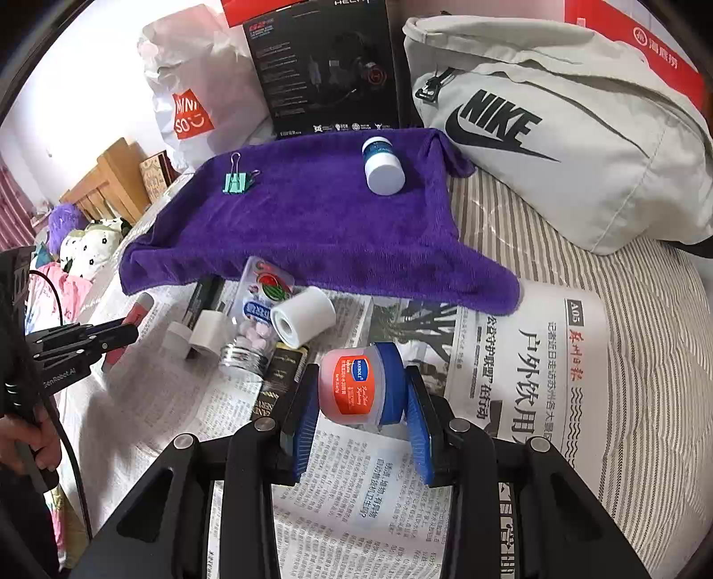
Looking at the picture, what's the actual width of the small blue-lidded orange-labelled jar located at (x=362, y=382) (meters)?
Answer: 0.034 m
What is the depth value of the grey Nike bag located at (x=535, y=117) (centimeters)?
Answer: 15.9 cm
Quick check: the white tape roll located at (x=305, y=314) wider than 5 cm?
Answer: No
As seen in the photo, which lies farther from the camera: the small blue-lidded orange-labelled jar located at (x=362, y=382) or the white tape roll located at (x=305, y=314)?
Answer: The white tape roll
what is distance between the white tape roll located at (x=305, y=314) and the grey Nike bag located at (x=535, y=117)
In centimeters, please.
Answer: 24.7 cm
